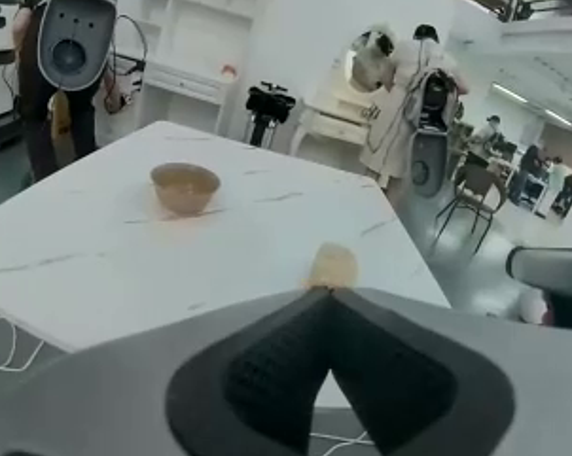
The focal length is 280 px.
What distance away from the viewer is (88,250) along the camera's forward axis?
351 mm

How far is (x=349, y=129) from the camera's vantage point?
190.5 centimetres

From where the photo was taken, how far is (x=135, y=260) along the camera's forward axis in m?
0.369

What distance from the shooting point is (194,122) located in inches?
96.45

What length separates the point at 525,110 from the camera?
4503 millimetres

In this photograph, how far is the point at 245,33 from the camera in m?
1.981

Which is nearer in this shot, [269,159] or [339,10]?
[269,159]

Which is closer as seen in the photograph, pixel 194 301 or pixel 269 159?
pixel 194 301

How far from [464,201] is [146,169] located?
2.841 meters

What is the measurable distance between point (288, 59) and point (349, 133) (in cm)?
89.2

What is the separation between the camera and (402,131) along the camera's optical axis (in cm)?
154.1

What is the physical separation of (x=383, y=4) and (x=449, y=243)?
2.432 metres

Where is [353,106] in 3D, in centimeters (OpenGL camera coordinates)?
(57.0, 103.3, -224.7)

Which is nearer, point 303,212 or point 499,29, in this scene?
point 303,212

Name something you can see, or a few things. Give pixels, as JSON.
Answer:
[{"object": "bowl", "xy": [184, 186]}]

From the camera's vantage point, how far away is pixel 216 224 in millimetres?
481

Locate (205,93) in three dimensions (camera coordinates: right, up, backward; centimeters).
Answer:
(-57.6, 89.0, -179.4)

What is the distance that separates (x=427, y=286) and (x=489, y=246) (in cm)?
308.3
